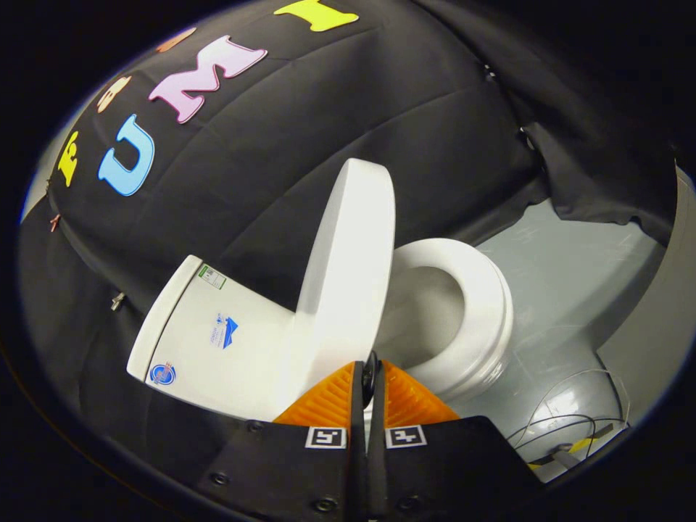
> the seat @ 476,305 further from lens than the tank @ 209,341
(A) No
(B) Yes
(A)
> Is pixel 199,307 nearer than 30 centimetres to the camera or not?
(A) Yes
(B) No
(B)
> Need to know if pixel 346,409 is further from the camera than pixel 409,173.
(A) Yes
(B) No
(B)
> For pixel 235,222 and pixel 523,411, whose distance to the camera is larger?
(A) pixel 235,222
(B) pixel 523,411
(A)
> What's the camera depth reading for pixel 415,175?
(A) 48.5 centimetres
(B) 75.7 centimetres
(B)
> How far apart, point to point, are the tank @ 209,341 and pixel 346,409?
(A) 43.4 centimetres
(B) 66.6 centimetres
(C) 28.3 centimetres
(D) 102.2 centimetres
(A)
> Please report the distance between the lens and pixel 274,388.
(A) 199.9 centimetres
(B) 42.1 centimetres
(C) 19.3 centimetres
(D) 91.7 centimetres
(B)
